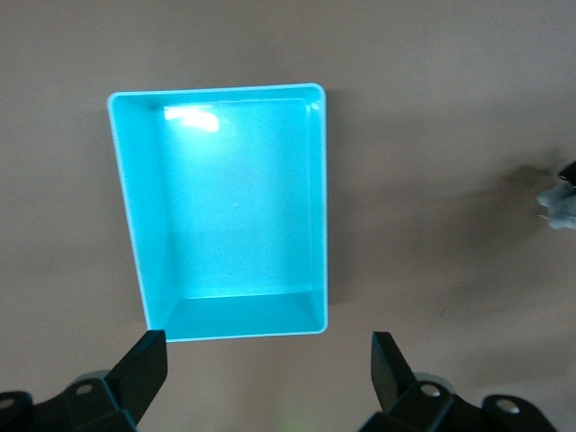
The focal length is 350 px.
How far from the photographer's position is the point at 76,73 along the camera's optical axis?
46.6 cm

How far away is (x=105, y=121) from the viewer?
48.4 cm

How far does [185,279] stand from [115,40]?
1.159 feet

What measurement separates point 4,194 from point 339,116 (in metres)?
0.50

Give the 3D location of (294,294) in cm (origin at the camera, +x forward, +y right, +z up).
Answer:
(56.5, 0.6, -12.1)

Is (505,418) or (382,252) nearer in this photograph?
(505,418)

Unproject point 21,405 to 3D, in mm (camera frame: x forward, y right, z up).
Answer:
(101, -78, -54)

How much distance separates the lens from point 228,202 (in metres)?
0.52

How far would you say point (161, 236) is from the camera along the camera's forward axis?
0.51 meters

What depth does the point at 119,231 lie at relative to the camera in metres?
0.53

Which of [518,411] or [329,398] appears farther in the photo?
[329,398]

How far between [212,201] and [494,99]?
0.44 meters

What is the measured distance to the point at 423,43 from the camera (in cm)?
47.7

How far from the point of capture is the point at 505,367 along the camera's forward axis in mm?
636

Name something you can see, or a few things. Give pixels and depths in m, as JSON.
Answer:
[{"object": "blue container", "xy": [229, 203], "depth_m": 0.525}]

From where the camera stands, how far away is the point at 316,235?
48.9cm

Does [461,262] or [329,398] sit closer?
[461,262]

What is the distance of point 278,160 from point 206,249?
0.584 ft
